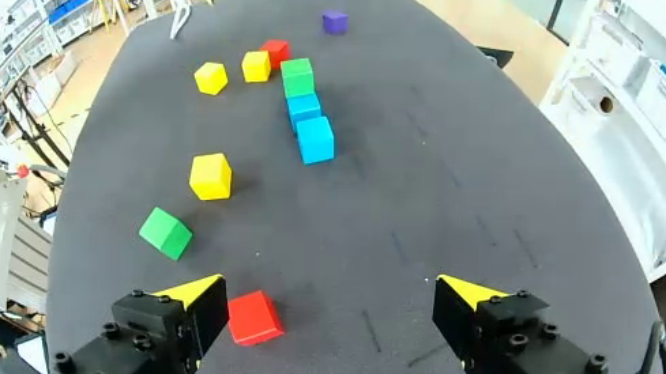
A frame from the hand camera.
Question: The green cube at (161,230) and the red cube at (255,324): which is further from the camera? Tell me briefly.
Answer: I think the green cube.

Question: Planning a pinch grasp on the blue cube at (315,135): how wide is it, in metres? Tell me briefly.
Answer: 0.032 m

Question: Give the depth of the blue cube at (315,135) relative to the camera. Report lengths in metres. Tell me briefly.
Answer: The depth is 0.258 m.

